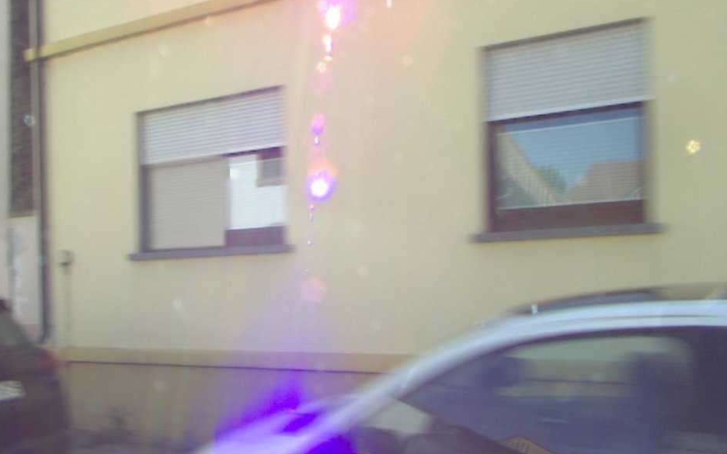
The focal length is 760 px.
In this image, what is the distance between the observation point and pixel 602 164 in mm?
5767

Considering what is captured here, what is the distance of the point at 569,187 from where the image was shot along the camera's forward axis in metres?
5.87

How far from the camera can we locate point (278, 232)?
6.88m

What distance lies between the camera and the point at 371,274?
6320mm

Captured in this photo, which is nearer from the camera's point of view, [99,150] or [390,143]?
[390,143]

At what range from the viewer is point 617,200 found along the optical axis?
18.7 feet

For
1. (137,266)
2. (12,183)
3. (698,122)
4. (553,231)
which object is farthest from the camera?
(12,183)

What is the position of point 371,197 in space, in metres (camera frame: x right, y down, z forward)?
(0.06, -0.23, 6.34)

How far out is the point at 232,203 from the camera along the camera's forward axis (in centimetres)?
723

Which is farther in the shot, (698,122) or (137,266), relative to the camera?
(137,266)

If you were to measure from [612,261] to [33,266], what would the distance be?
6109 mm

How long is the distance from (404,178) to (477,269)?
928mm

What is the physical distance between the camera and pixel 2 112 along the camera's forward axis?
28.4 feet

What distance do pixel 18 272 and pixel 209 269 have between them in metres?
2.83

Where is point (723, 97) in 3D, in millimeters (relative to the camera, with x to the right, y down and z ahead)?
(2315, -796, 5267)

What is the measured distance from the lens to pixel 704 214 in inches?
207

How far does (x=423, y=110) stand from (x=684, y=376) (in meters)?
4.33

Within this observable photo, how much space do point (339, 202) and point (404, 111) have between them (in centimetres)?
90

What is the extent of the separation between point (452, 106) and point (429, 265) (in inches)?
47.1

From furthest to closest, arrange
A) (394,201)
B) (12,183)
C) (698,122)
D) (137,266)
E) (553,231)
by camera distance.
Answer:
(12,183) > (137,266) > (394,201) > (553,231) > (698,122)

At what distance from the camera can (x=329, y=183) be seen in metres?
6.54

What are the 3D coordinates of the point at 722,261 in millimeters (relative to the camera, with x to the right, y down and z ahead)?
(2323, 233, 5197)

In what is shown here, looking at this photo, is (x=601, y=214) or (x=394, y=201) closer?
(x=601, y=214)
